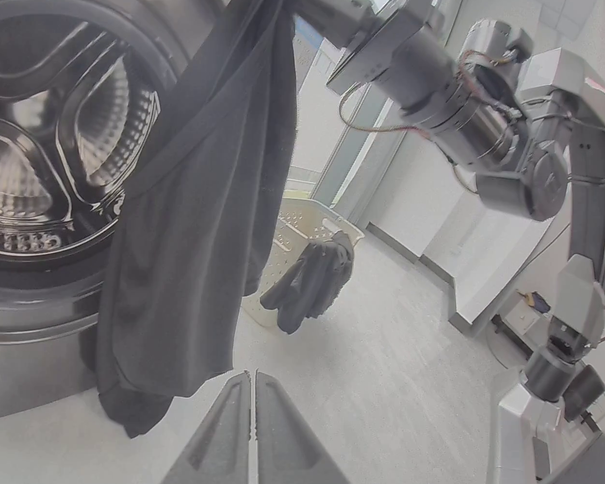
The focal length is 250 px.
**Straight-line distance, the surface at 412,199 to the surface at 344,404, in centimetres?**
197.5 centimetres.

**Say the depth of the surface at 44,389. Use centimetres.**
24.7 centimetres.

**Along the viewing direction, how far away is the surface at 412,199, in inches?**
88.5 inches.

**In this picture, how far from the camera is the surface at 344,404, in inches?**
27.6 inches.

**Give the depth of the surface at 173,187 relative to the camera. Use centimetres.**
14.8 centimetres.

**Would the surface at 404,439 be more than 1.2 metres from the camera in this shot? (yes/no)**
No.

